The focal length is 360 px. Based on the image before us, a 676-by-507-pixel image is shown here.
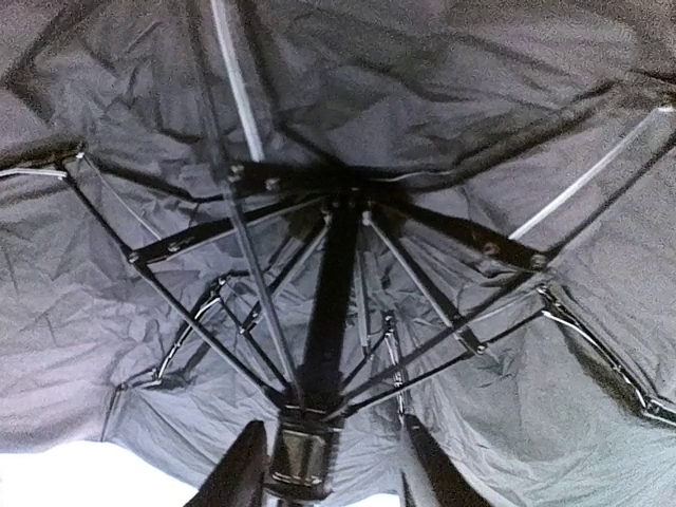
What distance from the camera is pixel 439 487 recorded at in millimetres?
59

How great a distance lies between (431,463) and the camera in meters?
0.067

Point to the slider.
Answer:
(299, 456)
